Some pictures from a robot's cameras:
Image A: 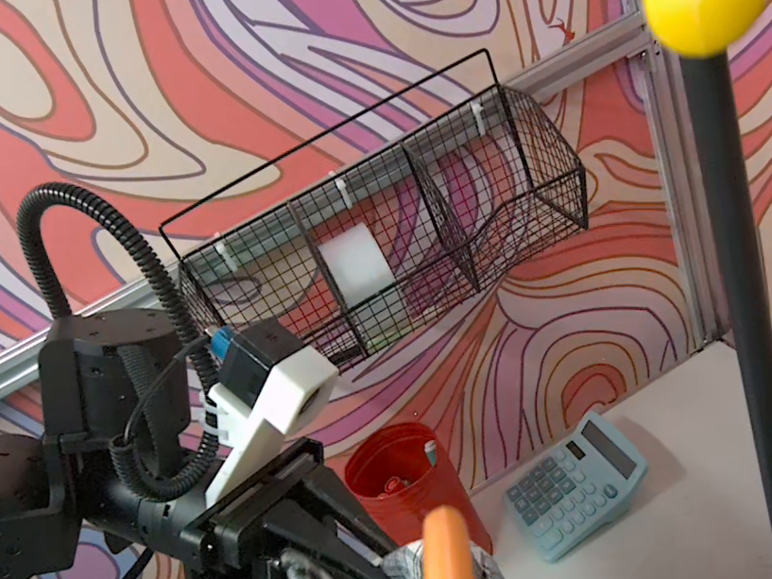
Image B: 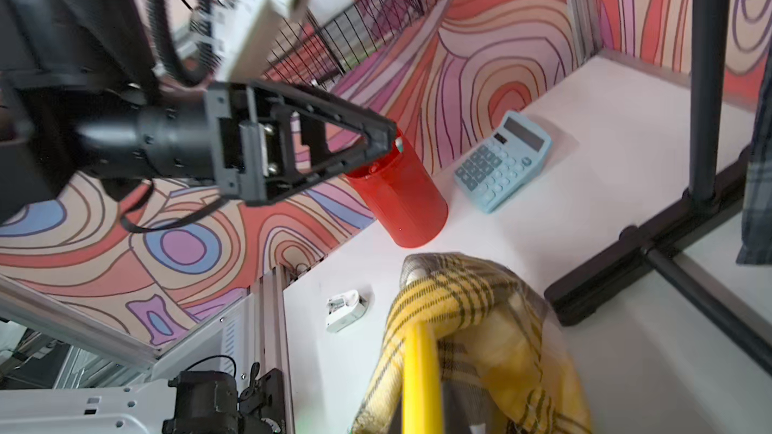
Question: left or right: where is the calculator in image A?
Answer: Right.

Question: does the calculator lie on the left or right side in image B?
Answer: Right.

